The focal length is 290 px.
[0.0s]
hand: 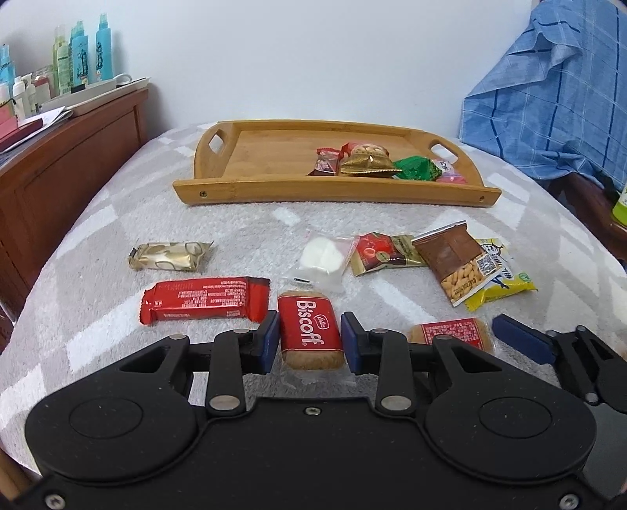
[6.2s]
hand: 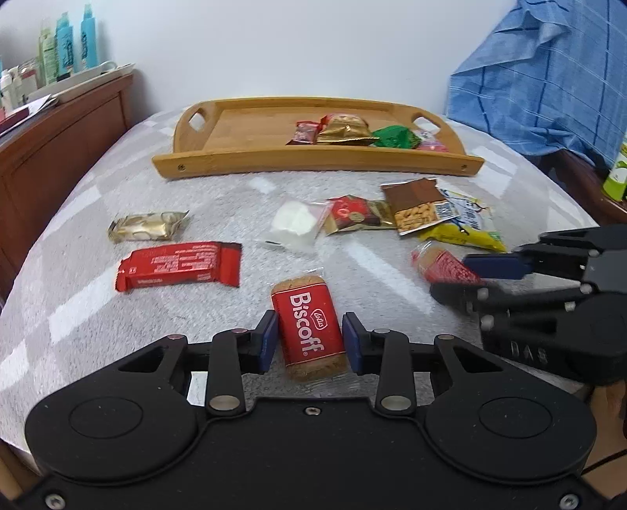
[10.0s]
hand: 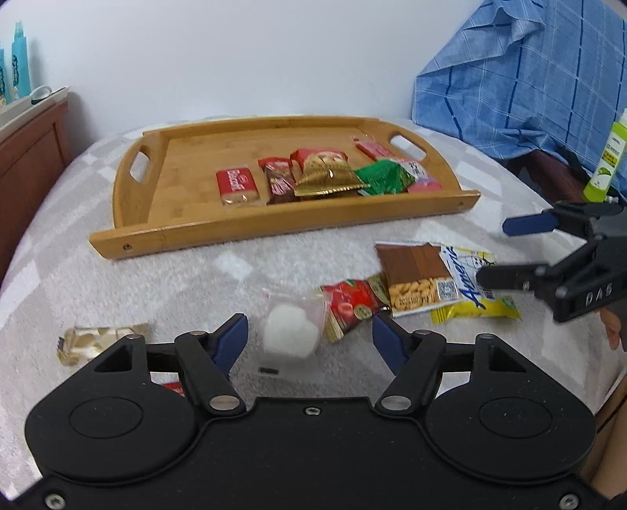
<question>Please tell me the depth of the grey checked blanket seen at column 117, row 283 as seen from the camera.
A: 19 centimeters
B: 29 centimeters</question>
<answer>A</answer>
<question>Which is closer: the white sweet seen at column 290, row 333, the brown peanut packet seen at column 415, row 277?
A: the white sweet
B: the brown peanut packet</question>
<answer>A</answer>
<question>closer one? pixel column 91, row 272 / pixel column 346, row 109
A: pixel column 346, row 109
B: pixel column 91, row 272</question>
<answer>B</answer>
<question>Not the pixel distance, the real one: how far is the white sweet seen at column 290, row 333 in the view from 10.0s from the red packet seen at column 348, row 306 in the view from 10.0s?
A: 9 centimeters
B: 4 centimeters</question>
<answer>B</answer>
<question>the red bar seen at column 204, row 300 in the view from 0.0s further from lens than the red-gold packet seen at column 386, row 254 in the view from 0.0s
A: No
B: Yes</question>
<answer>A</answer>
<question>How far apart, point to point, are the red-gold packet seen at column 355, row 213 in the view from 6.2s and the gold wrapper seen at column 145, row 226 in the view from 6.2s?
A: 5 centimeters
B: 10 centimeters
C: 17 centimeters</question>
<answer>C</answer>
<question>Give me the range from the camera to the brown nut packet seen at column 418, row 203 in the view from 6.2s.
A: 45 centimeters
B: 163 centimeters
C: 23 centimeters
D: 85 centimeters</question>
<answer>C</answer>
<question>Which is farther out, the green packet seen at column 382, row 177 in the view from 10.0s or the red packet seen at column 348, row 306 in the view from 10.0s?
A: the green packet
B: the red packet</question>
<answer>A</answer>
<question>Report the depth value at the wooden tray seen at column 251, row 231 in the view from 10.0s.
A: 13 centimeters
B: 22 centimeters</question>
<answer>B</answer>
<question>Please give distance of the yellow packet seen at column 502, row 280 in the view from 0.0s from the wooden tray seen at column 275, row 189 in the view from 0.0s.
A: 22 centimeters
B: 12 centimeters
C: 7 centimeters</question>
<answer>A</answer>
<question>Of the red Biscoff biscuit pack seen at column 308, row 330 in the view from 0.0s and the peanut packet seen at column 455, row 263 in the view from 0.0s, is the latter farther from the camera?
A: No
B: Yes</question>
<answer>B</answer>
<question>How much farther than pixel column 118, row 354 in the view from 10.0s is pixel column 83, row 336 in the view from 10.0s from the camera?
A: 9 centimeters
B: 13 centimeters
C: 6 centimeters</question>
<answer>C</answer>
